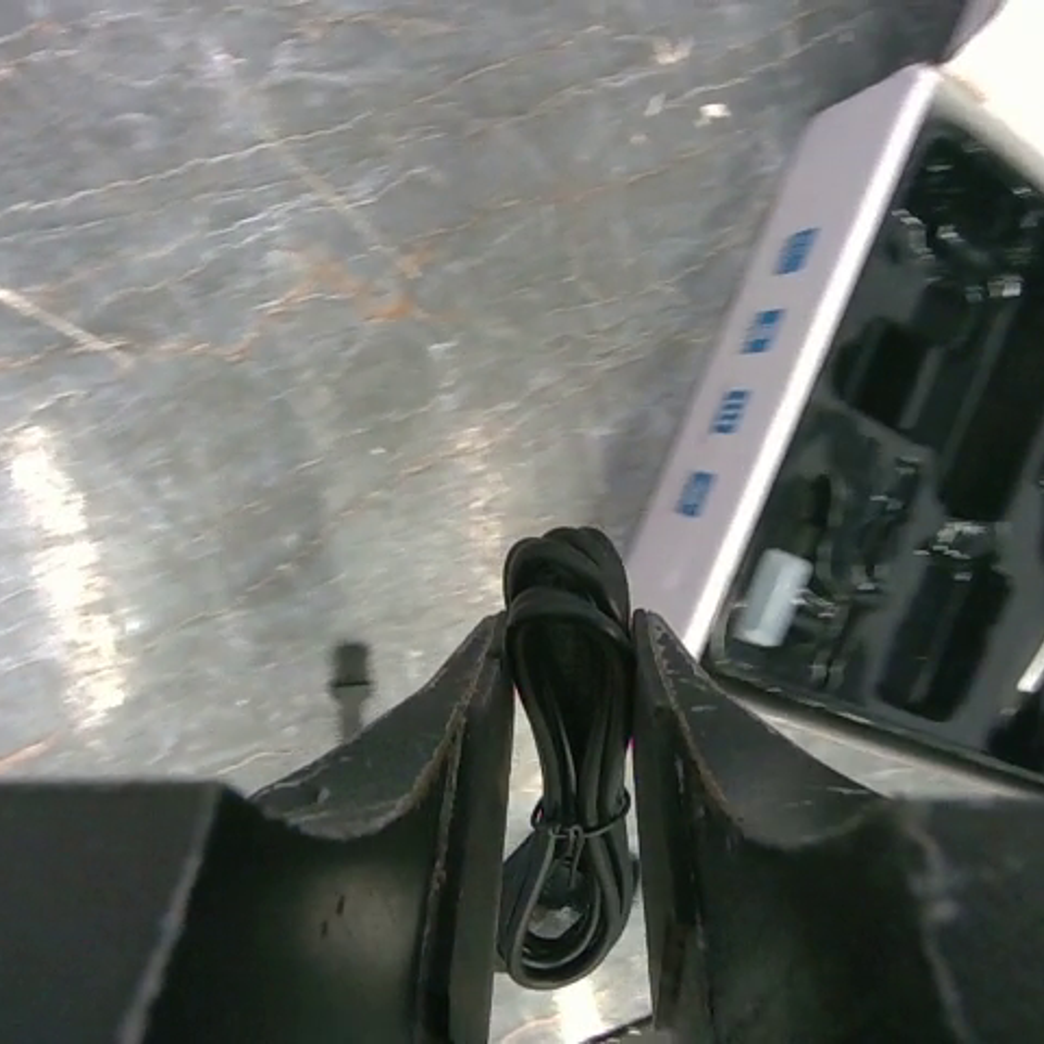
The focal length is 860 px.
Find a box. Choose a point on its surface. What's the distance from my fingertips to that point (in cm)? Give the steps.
Where the fingertips would meet: pixel (572, 632), depth ~ 14.9 cm
Box: pixel (988, 364), depth ~ 33.8 cm
Forward = object depth - fingertip depth = 33.8 - 14.9 = 18.9 cm
Right of the fingertips ~ 16.3 cm
Down from the fingertips ~ -8.3 cm
Straight-line distance = sqrt(forward**2 + right**2 + down**2) = sqrt(18.9**2 + 16.3**2 + (-8.3)**2) = 26.3 cm
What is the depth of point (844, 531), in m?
0.286
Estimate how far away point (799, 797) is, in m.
0.073
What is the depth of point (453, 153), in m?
0.269
